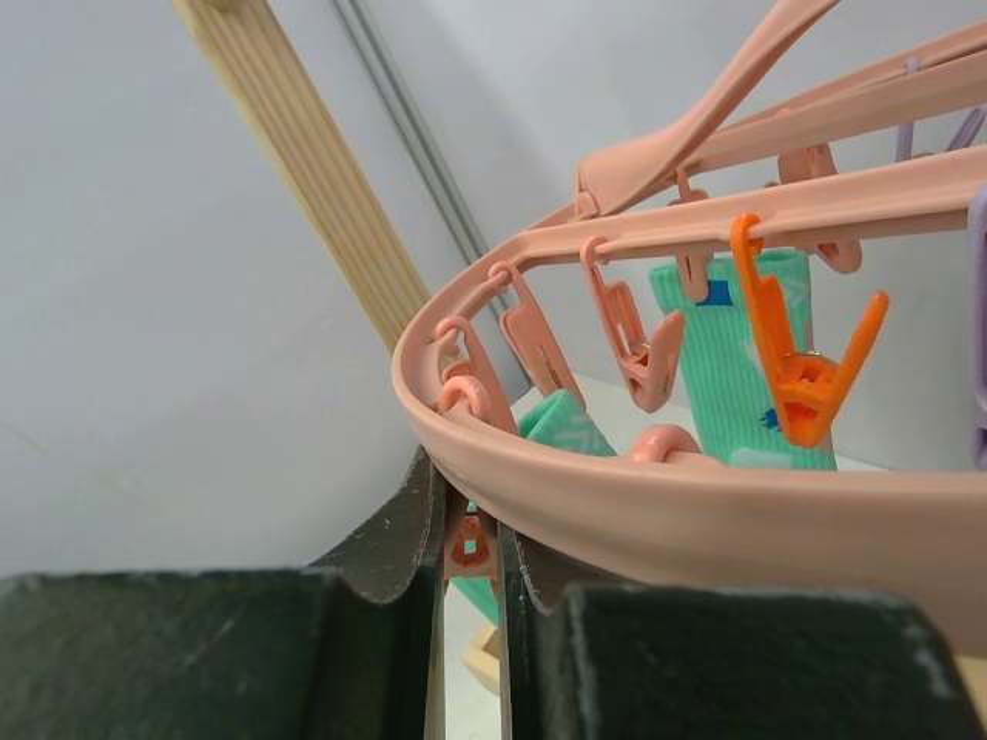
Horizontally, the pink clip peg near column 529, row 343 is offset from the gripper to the right.
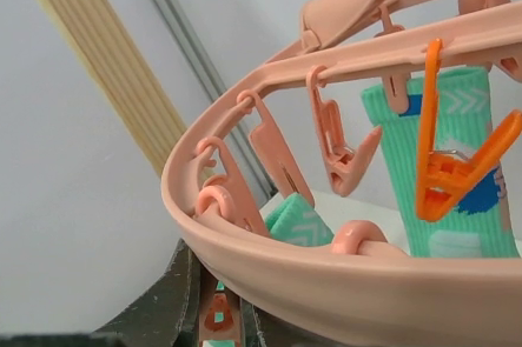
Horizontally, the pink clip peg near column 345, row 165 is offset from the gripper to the right.
